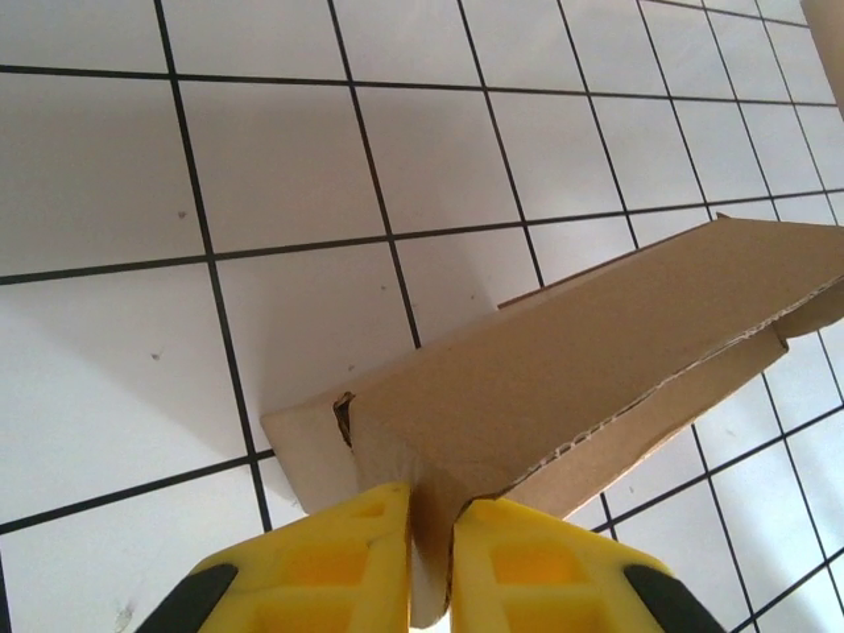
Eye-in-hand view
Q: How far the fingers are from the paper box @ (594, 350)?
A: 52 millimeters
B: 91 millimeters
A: A
